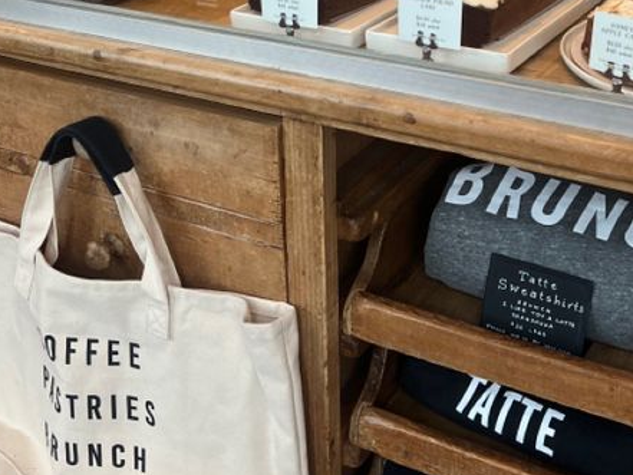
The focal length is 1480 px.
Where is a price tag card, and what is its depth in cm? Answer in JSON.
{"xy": [537, 303], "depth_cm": 168.8}
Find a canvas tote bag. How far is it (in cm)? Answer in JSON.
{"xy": [124, 383], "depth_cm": 177.2}
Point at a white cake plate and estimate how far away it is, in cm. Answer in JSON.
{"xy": [521, 35], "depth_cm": 162.1}
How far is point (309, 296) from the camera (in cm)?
172.3
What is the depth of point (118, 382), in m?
1.77
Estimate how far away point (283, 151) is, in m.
1.67
